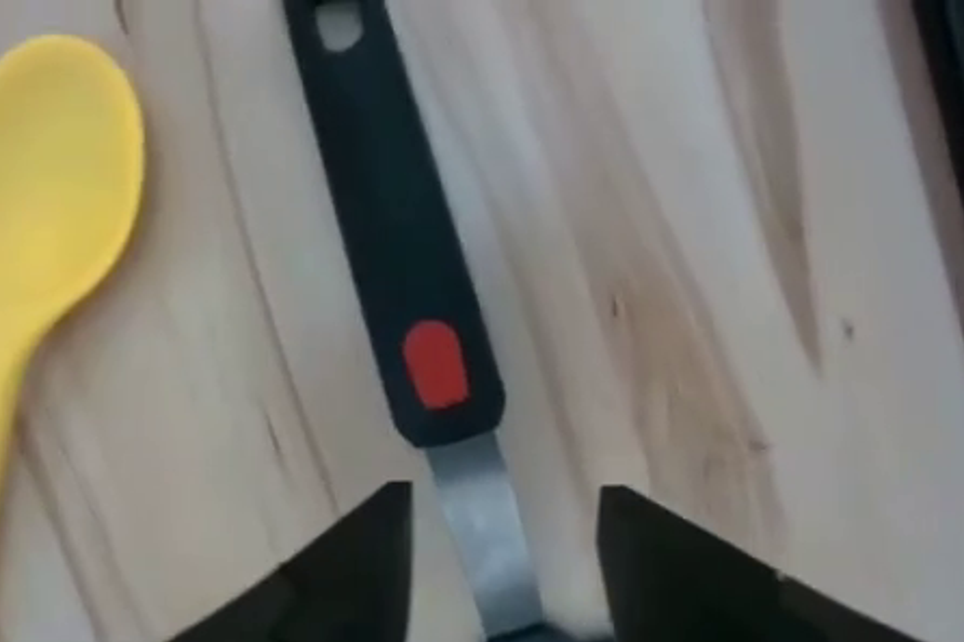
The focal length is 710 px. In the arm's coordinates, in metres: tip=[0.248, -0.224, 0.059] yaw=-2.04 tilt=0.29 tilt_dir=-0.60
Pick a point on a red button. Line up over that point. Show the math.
Red button: pixel (433, 355)
Going straight down, the gripper lands at: (473, 444)
Gap right in the image ≈ -0.012 m
Gap up in the image ≈ 0.023 m
Image right, in the arm's axes = (cos(yaw), sin(yaw)) = (cos(-2.04), sin(-2.04)) = (-0.452, -0.892)
Image up, in the arm's axes = (-sin(yaw), cos(yaw)) = (0.892, -0.452)
Move = gap right · image right + gap up · image up = -0.012 · (-0.452, -0.892) + 0.023 · (0.892, -0.452) = (0.026, 0.000) m
Target = tip + move = (0.248, -0.224) + (0.026, 0.000) = (0.274, -0.224) m
Distance to move = √(0.026² + 0.000²) = 0.026 m
Lined up to begin with (within 0.02 m)? 0.026 ≥ 0.02, so no
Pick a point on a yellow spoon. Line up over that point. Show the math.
Yellow spoon: pixel (44, 163)
Going straight down, the gripper lands at: (473, 444)
Gap right in the image ≈ -0.101 m
Gap up in the image ≈ 0.067 m
Image right, in the arm's axes = (cos(yaw), sin(yaw)) = (cos(-2.04), sin(-2.04)) = (-0.452, -0.892)
Image up, in the arm's axes = (-sin(yaw), cos(yaw)) = (0.892, -0.452)
Move = gap right · image right + gap up · image up = -0.101 · (-0.452, -0.892) + 0.067 · (0.892, -0.452) = (0.105, 0.060) m
Target = tip + move = (0.248, -0.224) + (0.105, 0.060) = (0.353, -0.164) m
Distance to move = √(0.105² + 0.060²) = 0.121 m
Lined up to begin with (within 0.02 m)? 0.121 ≥ 0.02, so no
